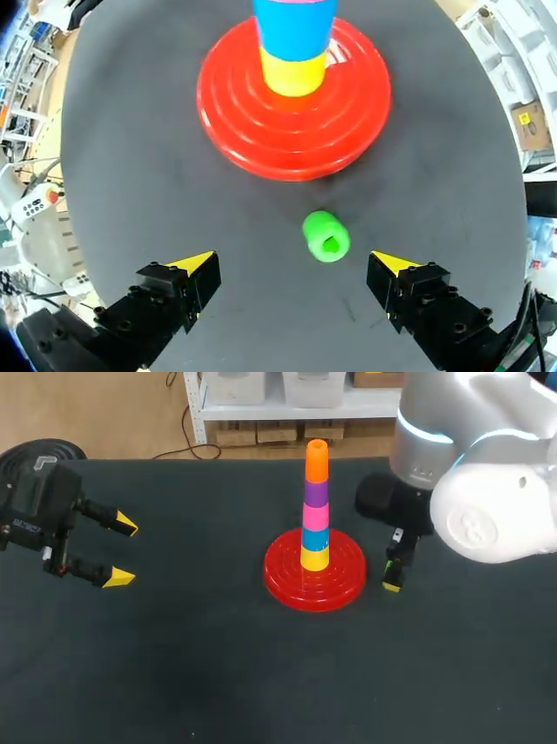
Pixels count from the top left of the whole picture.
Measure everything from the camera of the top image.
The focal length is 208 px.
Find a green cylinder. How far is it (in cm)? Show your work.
Location: (326, 234)
Edges: (307, 243), (347, 228)
Size in pixels = √((347 − 307)² + (243 − 228)²) = 43 px
True size ≈ 2.5 cm
Distance = focal length × true size / size in pixels = 208 × 2.5 / 43 = 12.1 cm
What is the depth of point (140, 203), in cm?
16.4
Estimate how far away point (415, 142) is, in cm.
17.0
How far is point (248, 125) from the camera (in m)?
0.144
